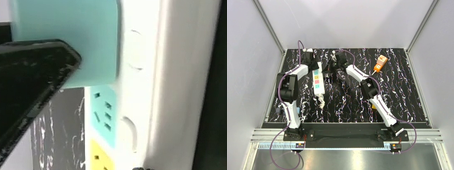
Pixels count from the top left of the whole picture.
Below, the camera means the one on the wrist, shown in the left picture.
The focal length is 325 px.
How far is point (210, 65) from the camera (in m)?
0.143
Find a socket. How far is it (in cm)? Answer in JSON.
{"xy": [166, 55], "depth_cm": 12.4}
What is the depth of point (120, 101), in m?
0.158
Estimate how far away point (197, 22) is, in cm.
12.4
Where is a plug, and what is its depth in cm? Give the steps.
Pixel: (67, 34)
Opposite edges: (12, 36), (120, 39)
Size in the image = √((120 - 12)² + (39 - 36)²) = 108 px
True size ≈ 4.5 cm
Distance = focal length × true size / size in the image = 325 × 4.5 / 108 = 13.5 cm
